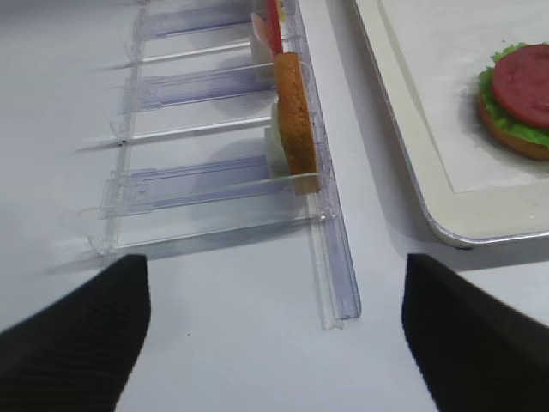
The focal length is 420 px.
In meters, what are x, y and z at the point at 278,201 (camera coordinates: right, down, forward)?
(0.002, 0.012, 0.328)

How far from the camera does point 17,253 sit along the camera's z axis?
32.9 centimetres

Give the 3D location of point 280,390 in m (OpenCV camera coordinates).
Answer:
(0.003, 0.122, 0.253)

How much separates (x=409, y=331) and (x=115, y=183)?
0.981 feet

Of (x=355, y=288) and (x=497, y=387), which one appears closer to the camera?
(x=497, y=387)

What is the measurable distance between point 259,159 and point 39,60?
29.3 cm

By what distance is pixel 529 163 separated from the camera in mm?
319

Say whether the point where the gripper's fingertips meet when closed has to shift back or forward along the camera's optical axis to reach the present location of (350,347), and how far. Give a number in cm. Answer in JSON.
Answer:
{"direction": "forward", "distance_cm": 14.1}

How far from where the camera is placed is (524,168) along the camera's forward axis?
317mm

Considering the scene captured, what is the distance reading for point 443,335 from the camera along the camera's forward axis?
0.097 metres

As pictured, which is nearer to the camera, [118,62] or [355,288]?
[355,288]

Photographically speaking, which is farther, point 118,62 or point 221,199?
point 118,62

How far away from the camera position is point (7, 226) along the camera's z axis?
344 mm

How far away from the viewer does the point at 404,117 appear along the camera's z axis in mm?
359

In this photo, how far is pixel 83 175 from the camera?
1.199ft

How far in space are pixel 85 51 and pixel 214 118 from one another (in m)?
0.192

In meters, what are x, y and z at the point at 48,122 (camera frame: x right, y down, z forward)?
(-0.219, -0.062, 0.408)

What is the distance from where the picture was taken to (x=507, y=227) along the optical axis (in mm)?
293

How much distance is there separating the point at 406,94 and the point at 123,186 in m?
0.257

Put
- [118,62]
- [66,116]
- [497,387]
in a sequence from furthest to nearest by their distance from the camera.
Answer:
1. [118,62]
2. [66,116]
3. [497,387]

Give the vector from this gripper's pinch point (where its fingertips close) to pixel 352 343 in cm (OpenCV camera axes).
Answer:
(4.7, 7.0, 14.2)

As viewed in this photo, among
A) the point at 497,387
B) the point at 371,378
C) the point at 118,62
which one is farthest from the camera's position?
the point at 118,62

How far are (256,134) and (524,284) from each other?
22.9cm

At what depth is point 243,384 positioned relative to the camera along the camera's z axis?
10.12 inches

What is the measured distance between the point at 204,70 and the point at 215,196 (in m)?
0.154

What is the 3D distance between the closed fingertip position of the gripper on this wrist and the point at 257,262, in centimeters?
18.3

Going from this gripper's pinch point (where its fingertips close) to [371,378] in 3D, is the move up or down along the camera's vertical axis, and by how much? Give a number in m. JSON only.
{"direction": "down", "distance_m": 0.086}
